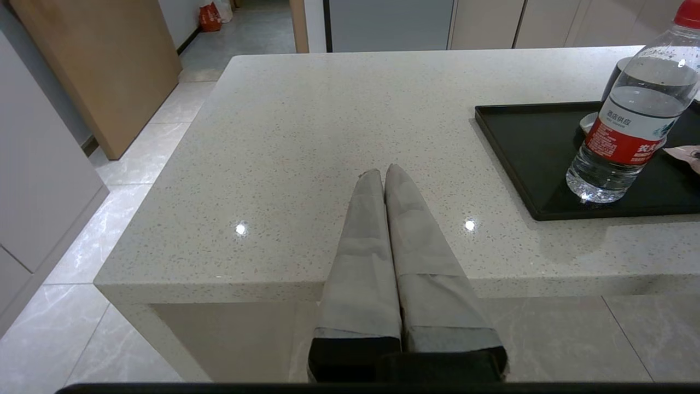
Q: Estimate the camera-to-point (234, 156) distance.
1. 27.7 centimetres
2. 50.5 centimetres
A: 2.
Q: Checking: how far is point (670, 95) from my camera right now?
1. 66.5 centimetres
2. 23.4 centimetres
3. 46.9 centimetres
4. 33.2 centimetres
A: 4.
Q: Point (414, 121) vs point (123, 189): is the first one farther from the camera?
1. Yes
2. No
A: 2.
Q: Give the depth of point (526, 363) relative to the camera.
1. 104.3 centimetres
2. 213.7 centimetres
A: 1.
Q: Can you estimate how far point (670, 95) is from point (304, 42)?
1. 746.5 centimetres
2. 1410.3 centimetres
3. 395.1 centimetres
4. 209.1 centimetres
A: 4.
